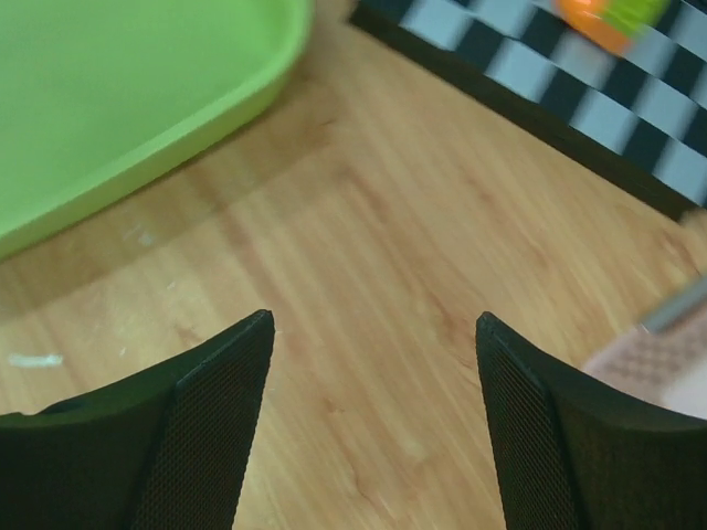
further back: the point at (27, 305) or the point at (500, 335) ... point at (27, 305)
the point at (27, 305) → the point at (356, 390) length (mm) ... 234
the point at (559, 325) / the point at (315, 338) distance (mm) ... 183
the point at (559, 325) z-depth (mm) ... 348
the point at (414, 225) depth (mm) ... 356
